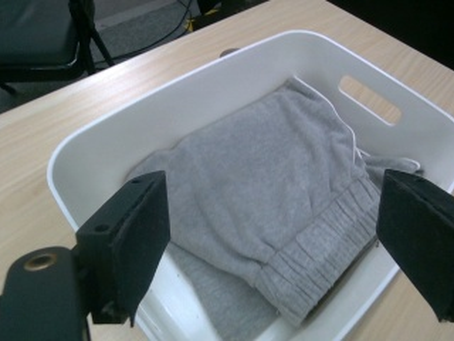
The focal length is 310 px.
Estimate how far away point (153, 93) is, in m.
0.236
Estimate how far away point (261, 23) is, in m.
0.482
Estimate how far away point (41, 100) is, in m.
0.342
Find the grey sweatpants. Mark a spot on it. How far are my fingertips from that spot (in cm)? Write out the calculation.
Where the fingertips would meet: at (270, 191), depth ≈ 11.4 cm
Grey sweatpants: at (277, 192), depth ≈ 26.5 cm
Forward = object depth - fingertip depth = 26.5 - 11.4 = 15.1 cm
Right of the fingertips ≈ 1.9 cm
Down from the fingertips ≈ 1.1 cm
Total distance = √(forward² + right² + down²) = √(15.1² + 1.9² + 1.1²) = 15.3 cm
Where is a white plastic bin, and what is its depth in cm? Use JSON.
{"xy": [95, 139], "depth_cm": 21.8}
